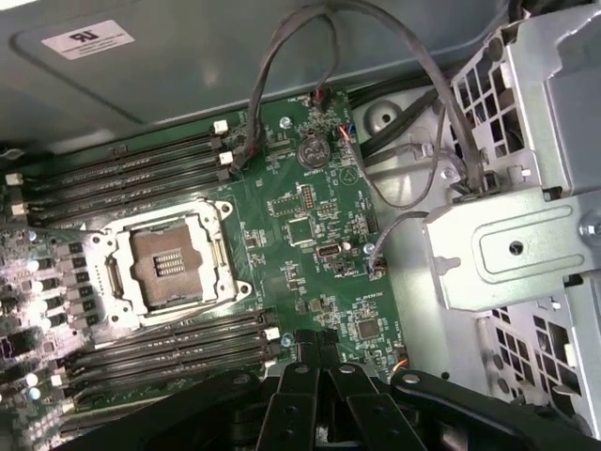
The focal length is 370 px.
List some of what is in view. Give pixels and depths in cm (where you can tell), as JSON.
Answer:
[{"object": "empty silver processor socket", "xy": [169, 263], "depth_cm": 25.4}, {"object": "silver metal drive bracket", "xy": [508, 248], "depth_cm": 16.4}, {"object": "loose grey cables", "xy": [441, 121]}, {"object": "green motherboard", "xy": [320, 235], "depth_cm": 25.0}]

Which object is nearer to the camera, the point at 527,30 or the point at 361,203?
the point at 527,30

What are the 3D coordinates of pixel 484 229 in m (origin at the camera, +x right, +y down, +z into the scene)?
(0.082, 0.000, 0.164)

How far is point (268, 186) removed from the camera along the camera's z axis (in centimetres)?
25.1

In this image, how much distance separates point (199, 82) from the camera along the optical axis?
204 millimetres

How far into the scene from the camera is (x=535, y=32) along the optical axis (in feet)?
0.533

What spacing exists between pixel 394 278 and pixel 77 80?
8.64 inches

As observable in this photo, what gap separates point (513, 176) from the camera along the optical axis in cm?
18.5

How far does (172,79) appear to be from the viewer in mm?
194

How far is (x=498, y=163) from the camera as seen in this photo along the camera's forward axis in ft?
0.645

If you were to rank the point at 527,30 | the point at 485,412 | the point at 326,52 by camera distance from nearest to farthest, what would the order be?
the point at 485,412 → the point at 527,30 → the point at 326,52

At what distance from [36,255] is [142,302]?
86 mm

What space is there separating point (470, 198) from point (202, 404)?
15.3 centimetres

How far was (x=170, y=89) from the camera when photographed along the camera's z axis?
205mm

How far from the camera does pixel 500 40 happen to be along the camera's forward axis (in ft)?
0.560

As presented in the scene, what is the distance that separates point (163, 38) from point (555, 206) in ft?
0.609

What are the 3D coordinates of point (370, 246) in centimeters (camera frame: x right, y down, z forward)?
(4.7, 1.1, 24.6)

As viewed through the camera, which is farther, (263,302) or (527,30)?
(263,302)
